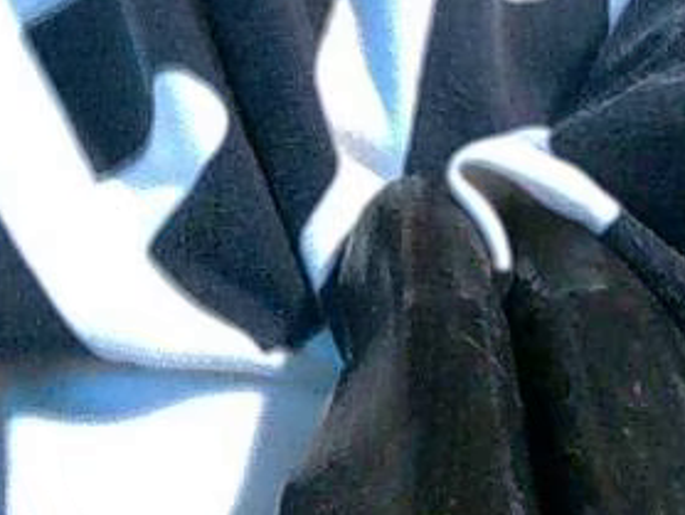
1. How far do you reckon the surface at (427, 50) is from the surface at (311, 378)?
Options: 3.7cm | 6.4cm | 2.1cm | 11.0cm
3.7cm
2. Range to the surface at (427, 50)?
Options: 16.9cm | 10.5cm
10.5cm
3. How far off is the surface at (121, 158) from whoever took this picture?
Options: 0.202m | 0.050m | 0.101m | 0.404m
0.101m
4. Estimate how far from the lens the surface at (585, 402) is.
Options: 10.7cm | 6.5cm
6.5cm
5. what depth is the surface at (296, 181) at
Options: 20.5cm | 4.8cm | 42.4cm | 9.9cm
9.9cm
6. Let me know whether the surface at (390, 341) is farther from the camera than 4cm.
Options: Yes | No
Yes
